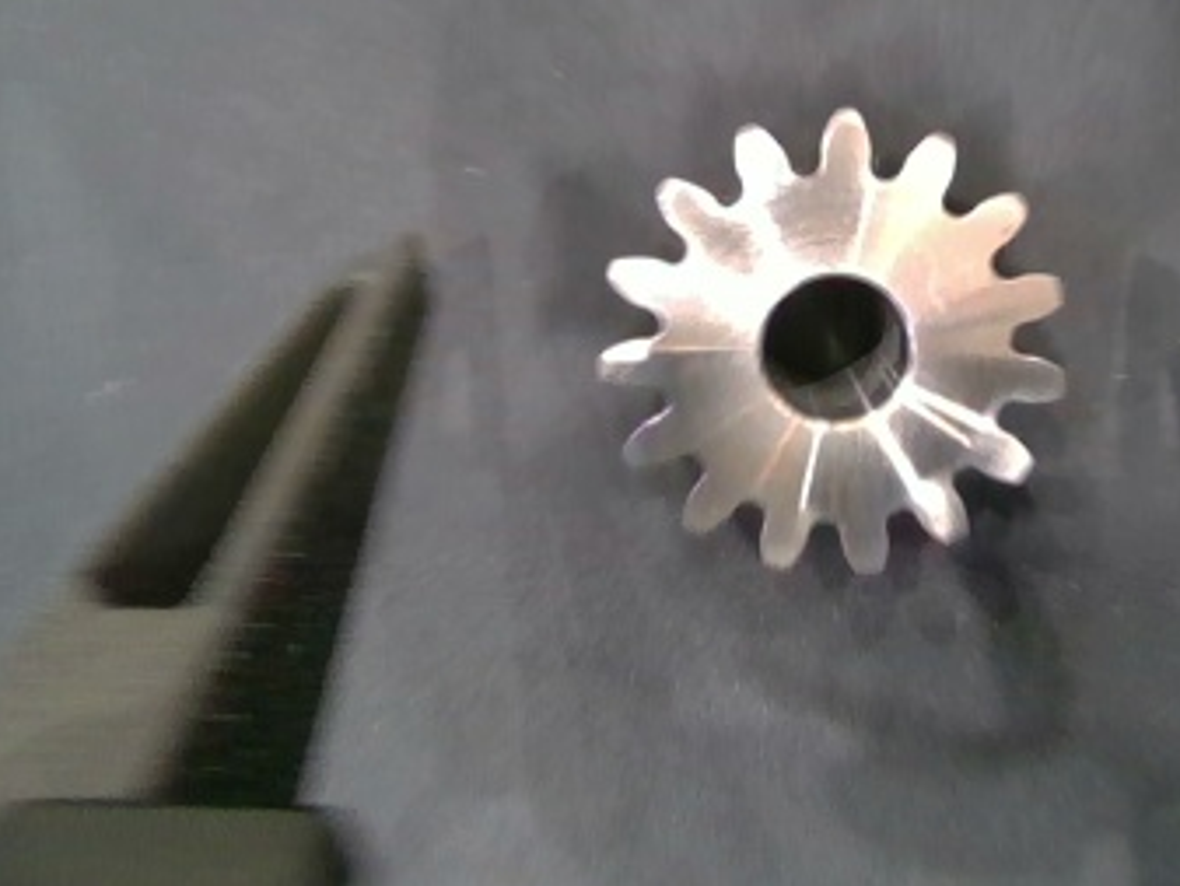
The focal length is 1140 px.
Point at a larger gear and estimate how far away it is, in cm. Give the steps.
Location: (793, 386)
Opposite edges: (820, 520), (851, 111)
Apparent size = sqrt((851 - 820)^2 + (520 - 111)^2) = 410 px
True size ≈ 4.4 cm
Depth = focal length * true size / apparent size = 1140 * 4.4 / 410 = 12.2 cm
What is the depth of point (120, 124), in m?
0.150
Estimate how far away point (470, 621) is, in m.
0.159
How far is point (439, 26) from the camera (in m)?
0.148
